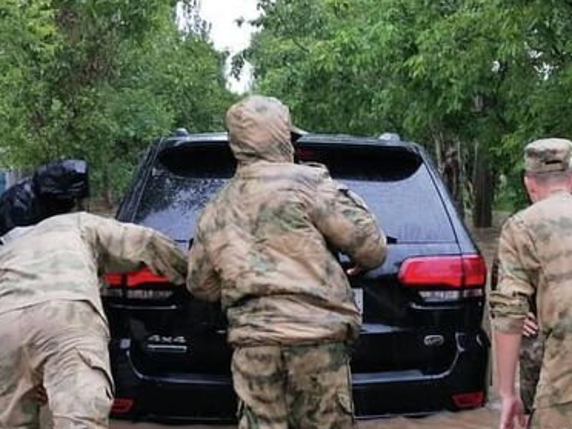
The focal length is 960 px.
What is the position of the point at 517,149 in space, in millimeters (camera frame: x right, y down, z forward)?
(3165, -883, 12997)

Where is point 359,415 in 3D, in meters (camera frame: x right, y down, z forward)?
(0.34, 0.95, 4.47)

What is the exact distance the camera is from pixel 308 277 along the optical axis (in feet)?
13.1

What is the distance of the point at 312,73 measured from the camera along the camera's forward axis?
1922 cm

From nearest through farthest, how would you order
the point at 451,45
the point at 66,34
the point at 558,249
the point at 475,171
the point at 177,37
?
1. the point at 558,249
2. the point at 451,45
3. the point at 66,34
4. the point at 475,171
5. the point at 177,37

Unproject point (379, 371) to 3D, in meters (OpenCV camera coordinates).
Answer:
(0.44, 0.73, 4.46)

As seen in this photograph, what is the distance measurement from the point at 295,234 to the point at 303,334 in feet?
1.37

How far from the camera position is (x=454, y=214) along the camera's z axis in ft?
15.4

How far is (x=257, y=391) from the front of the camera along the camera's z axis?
4.09m

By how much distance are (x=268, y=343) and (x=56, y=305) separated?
863 mm

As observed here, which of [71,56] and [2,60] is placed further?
[71,56]

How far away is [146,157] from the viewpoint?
195 inches

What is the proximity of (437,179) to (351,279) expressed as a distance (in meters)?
0.87

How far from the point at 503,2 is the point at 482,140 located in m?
4.73

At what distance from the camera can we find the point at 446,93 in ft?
46.4

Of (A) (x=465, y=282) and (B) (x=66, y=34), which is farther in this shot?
(B) (x=66, y=34)

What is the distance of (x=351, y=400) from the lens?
4155 millimetres

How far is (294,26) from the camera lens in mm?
23318

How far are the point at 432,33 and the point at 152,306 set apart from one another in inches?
398

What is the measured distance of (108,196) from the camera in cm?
2470

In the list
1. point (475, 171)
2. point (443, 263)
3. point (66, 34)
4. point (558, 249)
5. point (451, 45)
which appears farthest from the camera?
point (475, 171)

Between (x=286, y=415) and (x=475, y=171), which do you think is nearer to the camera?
(x=286, y=415)

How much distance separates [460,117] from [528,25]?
4794mm
